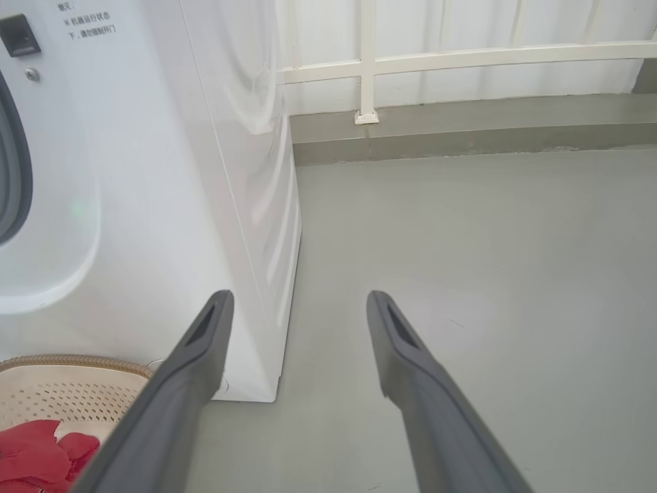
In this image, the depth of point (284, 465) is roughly 0.413 meters.
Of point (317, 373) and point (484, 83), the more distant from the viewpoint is point (484, 83).
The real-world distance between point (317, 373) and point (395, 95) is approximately 1.017 meters.
